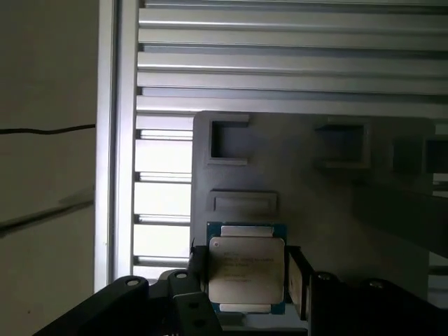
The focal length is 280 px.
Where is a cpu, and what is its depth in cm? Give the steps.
Pixel: (246, 271)
Edge pixels: (246, 312), (247, 224)
Size in pixels = sqrt((247 - 246)**2 + (312 - 224)**2) = 88 px
Real size ~ 4.8 cm
Depth = focal length * real size / size in pixels = 280 * 4.8 / 88 = 15.3 cm
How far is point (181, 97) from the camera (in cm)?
25.4
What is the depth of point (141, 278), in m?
0.108
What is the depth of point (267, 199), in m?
0.238
